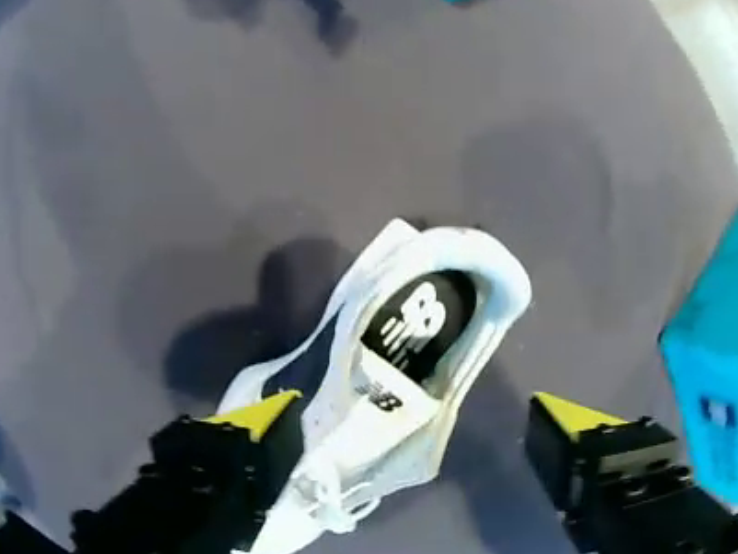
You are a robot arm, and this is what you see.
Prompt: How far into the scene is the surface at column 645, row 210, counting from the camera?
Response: 32.5 centimetres.

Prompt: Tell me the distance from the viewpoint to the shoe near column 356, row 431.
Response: 18.2 centimetres.

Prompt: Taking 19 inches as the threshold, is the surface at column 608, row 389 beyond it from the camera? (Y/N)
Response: N.

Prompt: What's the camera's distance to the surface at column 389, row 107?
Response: 27.2 centimetres.

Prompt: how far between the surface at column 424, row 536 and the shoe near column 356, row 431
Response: 21.0 centimetres.

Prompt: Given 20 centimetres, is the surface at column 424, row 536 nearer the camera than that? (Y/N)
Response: N.

